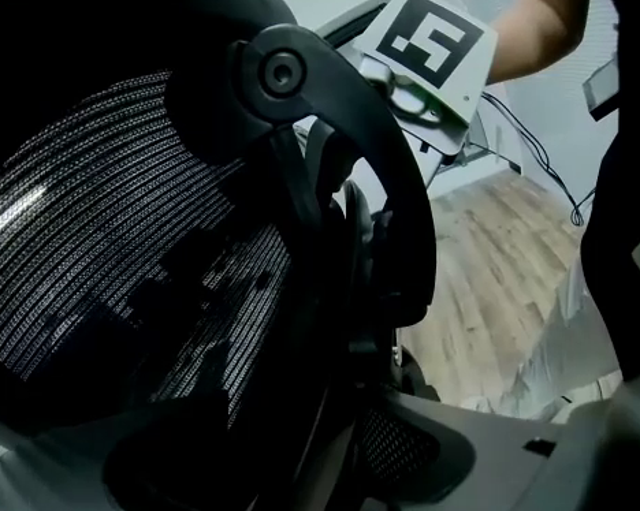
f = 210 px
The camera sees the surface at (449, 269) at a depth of 127 centimeters.
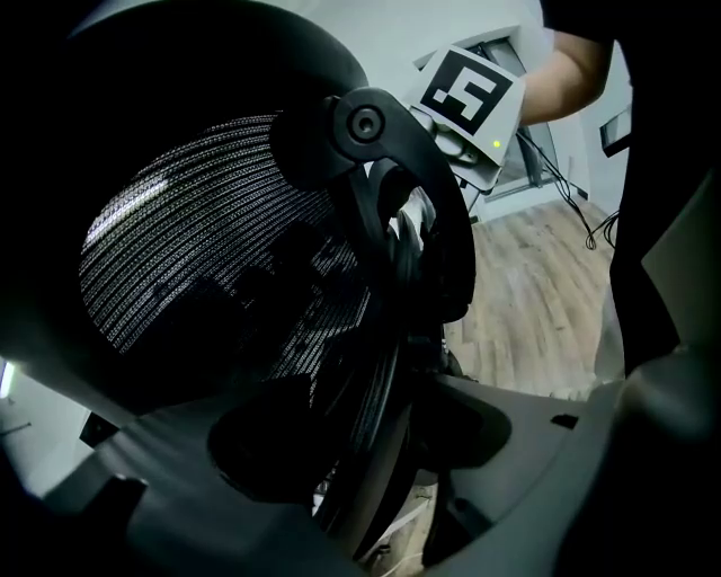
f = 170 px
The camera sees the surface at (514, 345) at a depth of 77 centimeters.
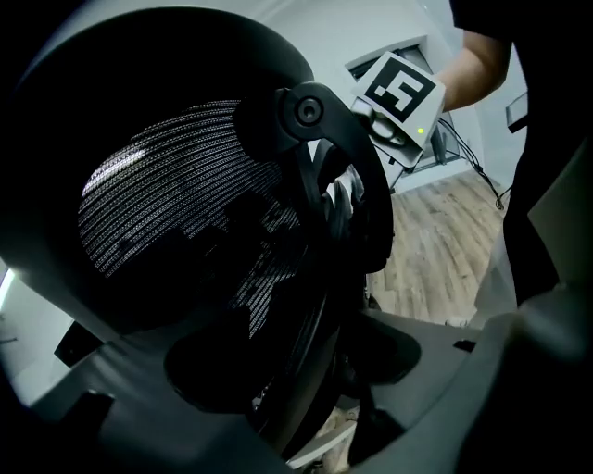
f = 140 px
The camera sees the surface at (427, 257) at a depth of 90 centimeters.
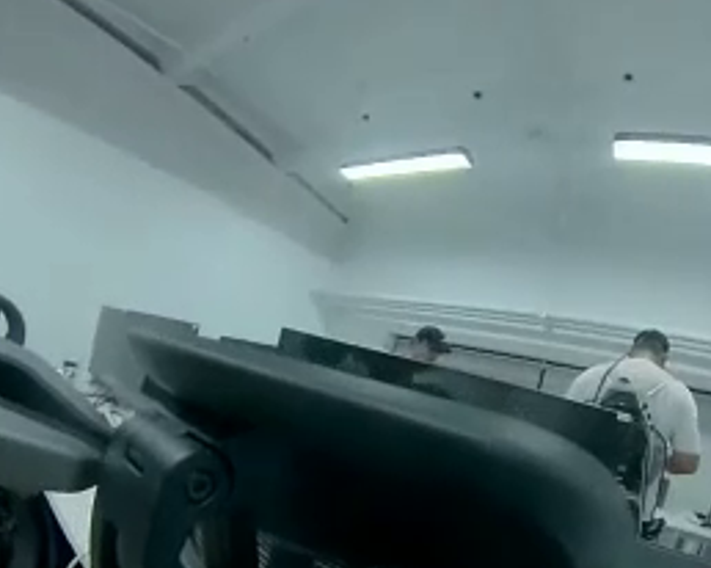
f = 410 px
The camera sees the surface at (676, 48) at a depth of 206 centimeters.
